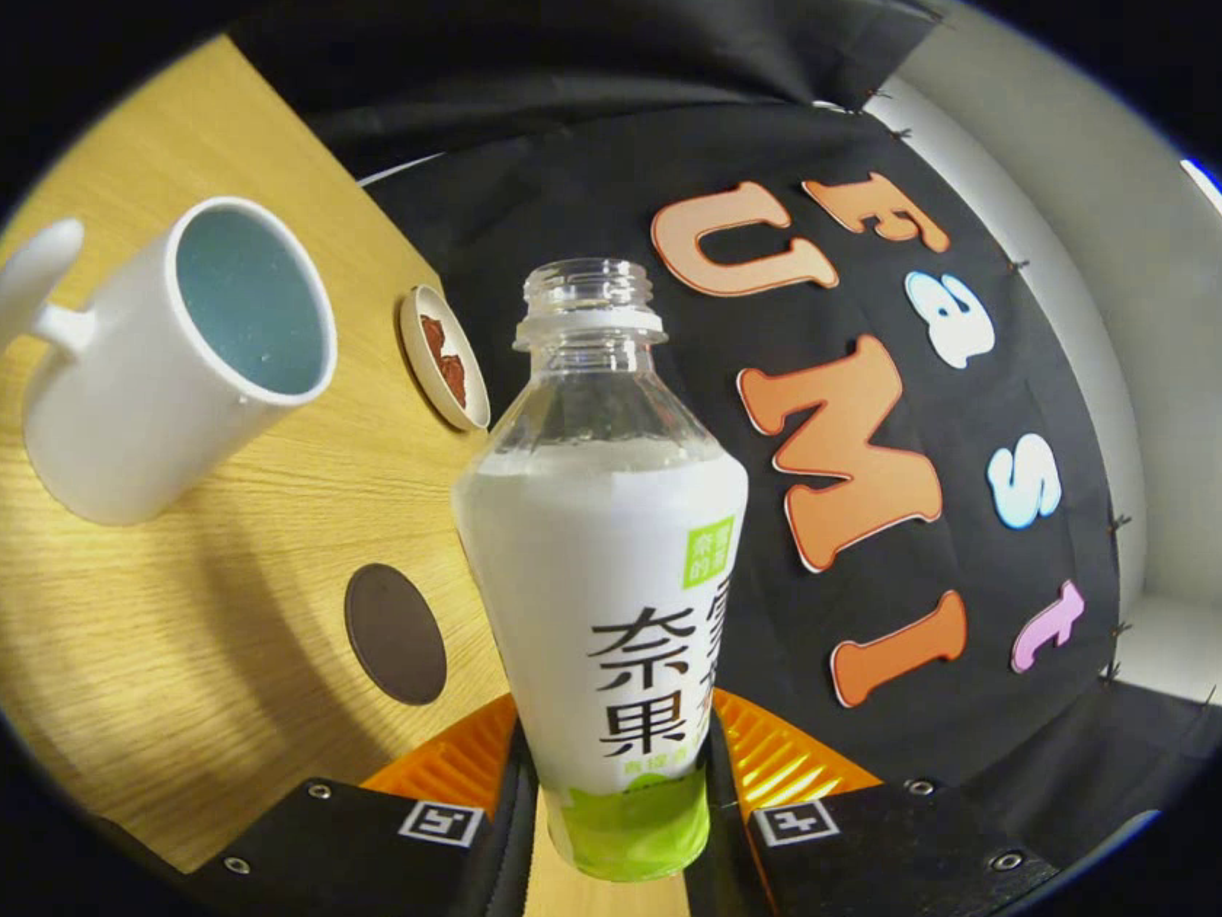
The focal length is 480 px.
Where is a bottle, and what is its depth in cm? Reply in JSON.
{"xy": [601, 492], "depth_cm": 7.1}
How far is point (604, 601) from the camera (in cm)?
7.6
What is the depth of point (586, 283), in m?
0.081
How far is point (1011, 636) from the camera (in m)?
0.647
